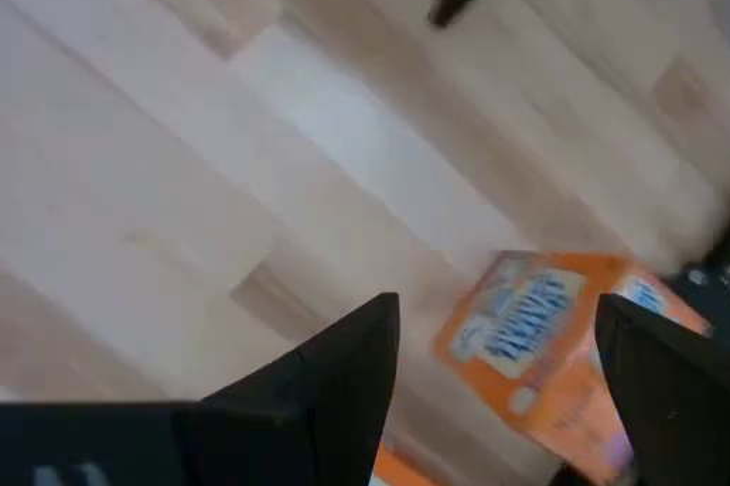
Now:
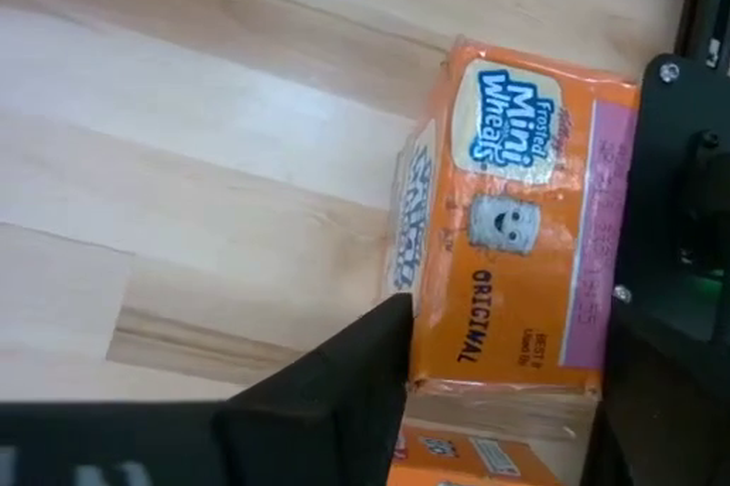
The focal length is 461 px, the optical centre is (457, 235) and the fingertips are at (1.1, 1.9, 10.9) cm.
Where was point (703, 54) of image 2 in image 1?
[721, 271]
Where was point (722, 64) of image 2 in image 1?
out of view
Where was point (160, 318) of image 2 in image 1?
[281, 284]
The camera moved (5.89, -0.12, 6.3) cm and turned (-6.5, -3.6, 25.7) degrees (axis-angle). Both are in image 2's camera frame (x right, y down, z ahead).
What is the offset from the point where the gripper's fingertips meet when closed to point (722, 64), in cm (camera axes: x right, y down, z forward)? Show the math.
In image 1: out of view, so can't triangulate
Depth by eye ~ 22.7 cm
Right of the camera ~ 13.2 cm
Down from the camera ~ -8.6 cm
From the fingertips = (right, down, depth) - fingertips = (13.2, -8.6, 22.7) - (1.1, 1.9, 10.9) = (12.1, -10.5, 11.8) cm
If I closed now, would that point be between the fingertips? no
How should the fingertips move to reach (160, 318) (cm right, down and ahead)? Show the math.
In image 1: (281, 284)
Lens distortion: small
Without the rotation = (281, 284) rotated by (6.5, 3.6, -25.7) degrees = (341, 295)
Parallax in x = 341 - 160 = 181 px
Pixels from centre = 341 - 457 = -116 px
Depth = (focal length * move right - pixels from centre * move ahead) / parallax = (461 * 5.89 - (-116) * 6.3) / 181 = (2715.29 - (-730.8)) / 181 = 3446.09 / 181 = 19.0 cm
Right of the camera ~ -12.4 cm
Down from the camera ~ 3.5 cm
From the fingertips = (right, down, depth) - fingertips = (-12.4, 3.5, 19.0) - (1.1, 1.9, 10.9) = (-13.5, 1.6, 8.1) cm
If I closed now, would that point be between the fingertips? no
